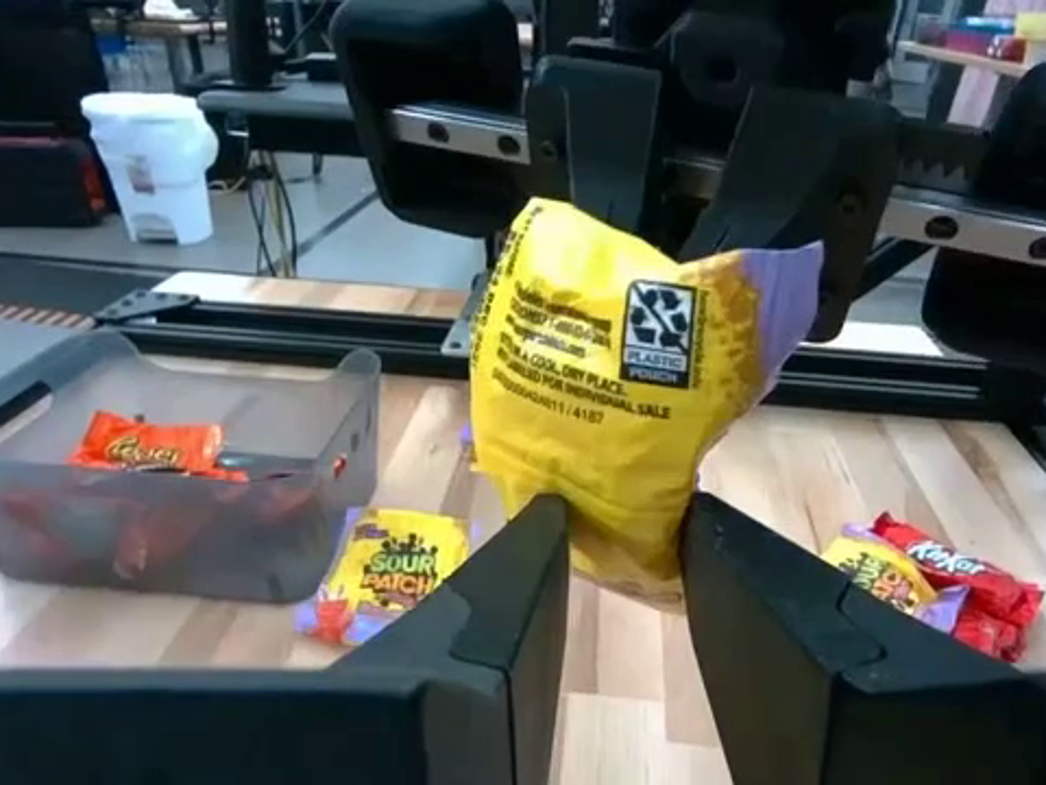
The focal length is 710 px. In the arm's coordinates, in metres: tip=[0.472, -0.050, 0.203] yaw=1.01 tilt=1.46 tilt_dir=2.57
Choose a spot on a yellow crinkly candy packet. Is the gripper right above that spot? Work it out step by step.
Yellow crinkly candy packet: pixel (635, 345)
Where the gripper would land: (627, 521)
Offset right in the image ≈ -0.002 m
Offset up in the image ≈ -0.002 m
Image right, in the arm's axes = (cos(yaw), sin(yaw)) = (cos(1.01), sin(1.01)) = (0.532, 0.847)
Image up, in the arm's axes = (-sin(yaw), cos(yaw)) = (-0.847, 0.532)
Move = offset right × image right + offset up × image up = -0.002 × (0.532, 0.847) + (-0.002) × (-0.847, 0.532) = (0.001, -0.003) m
New position = tip + move = (0.472, -0.050) + (0.001, -0.003) = (0.473, -0.053) m
Distance to move = √(0.001² + (-0.003)²) = 0.003 m
Lined up (within 0.02 m)? 0.003 < 0.02, so yes
